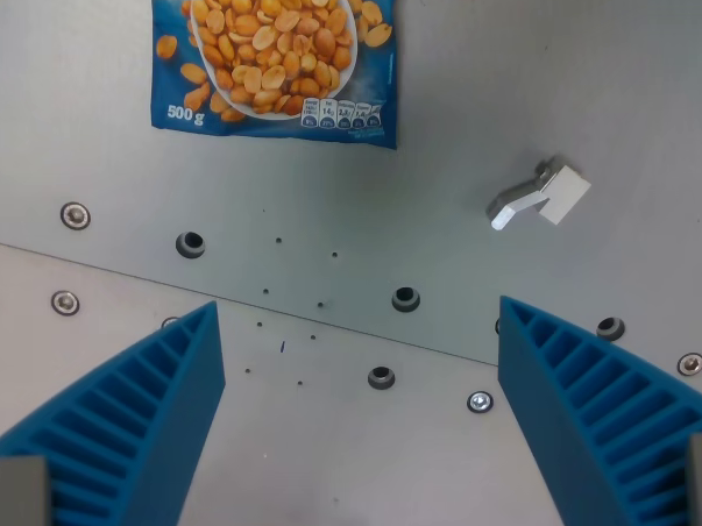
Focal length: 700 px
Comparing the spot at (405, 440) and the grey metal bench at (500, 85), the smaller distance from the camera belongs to the grey metal bench at (500, 85).
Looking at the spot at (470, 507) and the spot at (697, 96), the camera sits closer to the spot at (697, 96).
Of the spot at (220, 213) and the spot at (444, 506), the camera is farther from the spot at (444, 506).
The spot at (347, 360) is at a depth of 47.8 centimeters.
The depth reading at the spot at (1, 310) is 45.8 centimeters.
